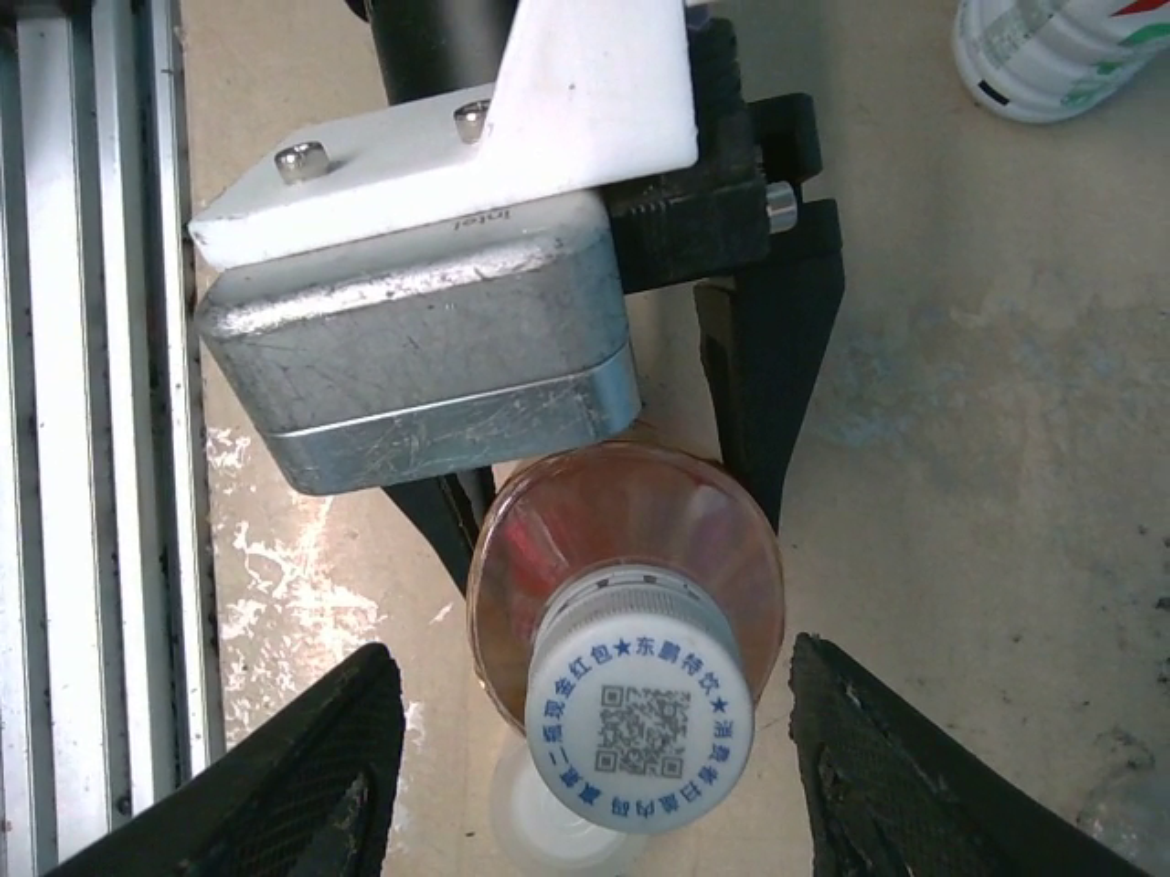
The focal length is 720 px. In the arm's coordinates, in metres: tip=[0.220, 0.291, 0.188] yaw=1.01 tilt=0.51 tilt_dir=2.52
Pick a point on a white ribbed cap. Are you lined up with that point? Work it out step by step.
White ribbed cap: pixel (635, 700)
Where the gripper would land: (596, 678)
Gap right in the picture ≈ 0.006 m
Gap up in the picture ≈ -0.001 m
Picture right, in the arm's axes = (cos(yaw), sin(yaw)) = (cos(1.01), sin(1.01)) = (0.532, 0.847)
Picture up, in the arm's axes = (-sin(yaw), cos(yaw)) = (-0.847, 0.532)
Move = gap right × picture right + gap up × picture up = 0.006 × (0.532, 0.847) + (-0.001) × (-0.847, 0.532) = (0.004, 0.005) m
Goal = tip + move = (0.220, 0.291) + (0.004, 0.005) = (0.224, 0.296) m
Distance to move = √(0.004² + 0.005²) = 0.006 m
Lined up (within 0.02 m)? 0.006 < 0.02, so yes
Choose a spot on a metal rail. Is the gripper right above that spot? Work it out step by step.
Metal rail: pixel (92, 364)
Where the gripper would land: (596, 678)
Gap right in the picture ≈ -0.194 m
Gap up in the picture ≈ 0.066 m
Picture right, in the arm's axes = (cos(yaw), sin(yaw)) = (cos(1.01), sin(1.01)) = (0.532, 0.847)
Picture up, in the arm's axes = (-sin(yaw), cos(yaw)) = (-0.847, 0.532)
Move = gap right × picture right + gap up × picture up = -0.194 × (0.532, 0.847) + 0.066 × (-0.847, 0.532) = (-0.159, -0.129) m
Goal = tip + move = (0.220, 0.291) + (-0.159, -0.129) = (0.061, 0.162) m
Distance to move = √((-0.159)² + (-0.129)²) = 0.205 m
Lined up (within 0.02 m)? 0.205 ≥ 0.02, so no
